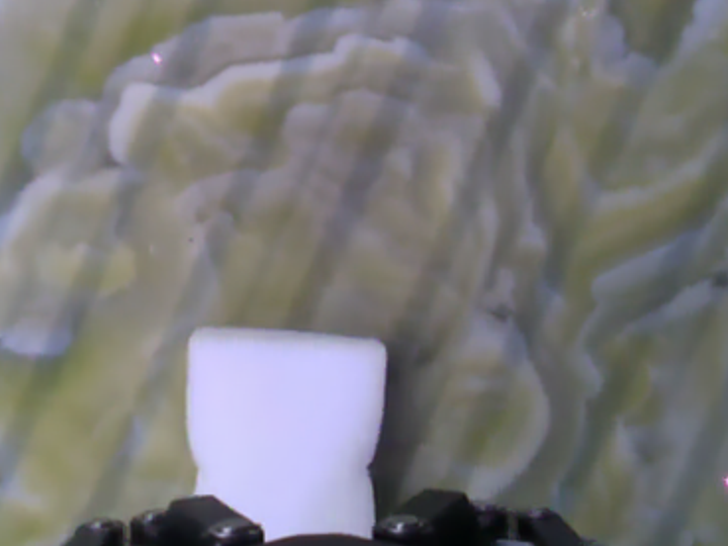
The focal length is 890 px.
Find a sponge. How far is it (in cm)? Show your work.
Pixel: (285, 386)
Endpoints: (189, 431), (376, 439)
Size in the image = √((376 - 189)² + (439 - 431)²) = 187 px
Real size ≈ 6.5 cm
Distance from the camera = focal length × real size / size in the image = 890 × 6.5 / 187 = 30.9 cm
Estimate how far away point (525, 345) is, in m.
0.336
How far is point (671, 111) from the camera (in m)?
0.332
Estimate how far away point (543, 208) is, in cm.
33.4
